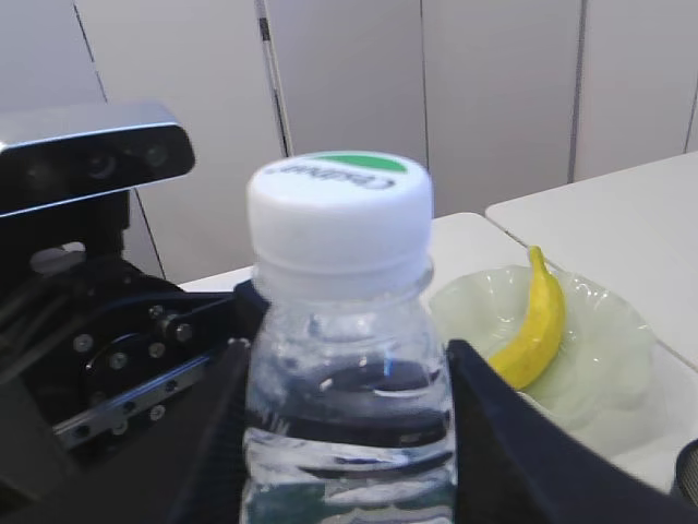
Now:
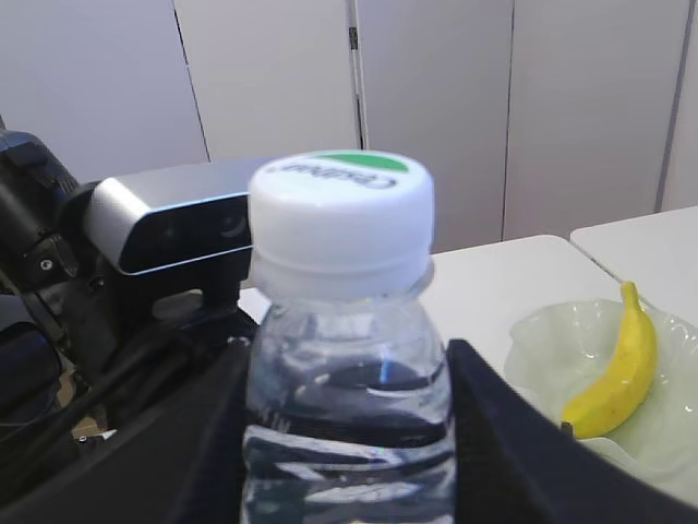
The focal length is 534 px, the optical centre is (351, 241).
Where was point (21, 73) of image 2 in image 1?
out of view
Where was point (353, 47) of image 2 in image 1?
[265, 38]
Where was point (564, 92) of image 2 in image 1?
[475, 77]
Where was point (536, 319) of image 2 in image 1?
[453, 289]
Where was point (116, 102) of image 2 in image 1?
[15, 103]
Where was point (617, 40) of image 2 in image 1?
[520, 26]
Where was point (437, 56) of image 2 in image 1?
[352, 46]
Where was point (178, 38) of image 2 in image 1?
[79, 33]
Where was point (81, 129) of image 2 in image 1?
out of view
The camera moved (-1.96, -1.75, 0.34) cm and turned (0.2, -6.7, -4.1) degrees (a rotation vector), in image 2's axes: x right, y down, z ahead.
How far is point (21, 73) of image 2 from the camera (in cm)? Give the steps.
In image 1: out of view, so can't triangulate
Estimated depth ≈ 109.8 cm
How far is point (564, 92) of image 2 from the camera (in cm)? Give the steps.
In image 1: (475, 77)
Lens distortion: small
Corrected for the turn = (475, 77) rotated by (-0.2, 6.7, 4.1) degrees = (555, 85)
Parallax in x = 555 − 564 = -9 px, too small to triangulate
Estimated depth ≈ 135.2 cm
